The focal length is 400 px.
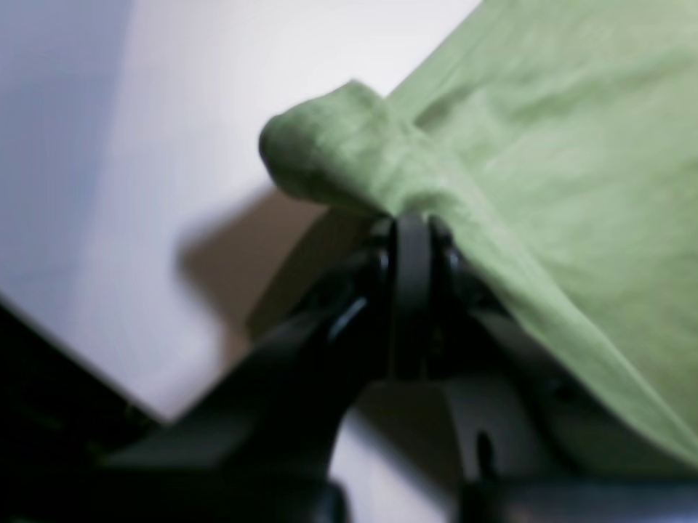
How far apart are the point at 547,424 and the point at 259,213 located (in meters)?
0.152

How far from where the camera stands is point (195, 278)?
170 mm

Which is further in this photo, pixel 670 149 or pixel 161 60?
pixel 670 149

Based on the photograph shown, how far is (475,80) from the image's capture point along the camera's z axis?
0.725ft

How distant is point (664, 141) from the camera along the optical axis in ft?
0.809

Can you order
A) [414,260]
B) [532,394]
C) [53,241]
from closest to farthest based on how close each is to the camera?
[532,394] < [414,260] < [53,241]

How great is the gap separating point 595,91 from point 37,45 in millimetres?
297

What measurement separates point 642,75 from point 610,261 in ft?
0.496

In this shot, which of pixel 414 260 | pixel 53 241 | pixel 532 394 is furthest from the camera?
pixel 53 241

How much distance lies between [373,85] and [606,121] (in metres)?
0.157

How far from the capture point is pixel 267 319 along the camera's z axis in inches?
6.72

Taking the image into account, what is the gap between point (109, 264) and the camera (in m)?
0.165

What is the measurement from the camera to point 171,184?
178mm

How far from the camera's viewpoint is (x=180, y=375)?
0.526 feet

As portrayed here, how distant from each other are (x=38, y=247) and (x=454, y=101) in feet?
0.652

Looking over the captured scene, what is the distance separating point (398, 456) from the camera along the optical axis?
0.542 feet

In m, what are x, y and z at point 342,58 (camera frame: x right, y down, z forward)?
(-0.002, -0.108, 0.212)

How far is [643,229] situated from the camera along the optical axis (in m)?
0.222

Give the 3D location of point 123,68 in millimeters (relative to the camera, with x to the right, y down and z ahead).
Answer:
(-97, -84, 187)

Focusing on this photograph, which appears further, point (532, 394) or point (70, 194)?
point (70, 194)

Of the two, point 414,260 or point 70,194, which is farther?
point 70,194

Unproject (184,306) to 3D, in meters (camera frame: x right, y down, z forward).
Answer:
(-0.064, 0.018, 0.166)

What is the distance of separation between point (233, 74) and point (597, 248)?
215 millimetres
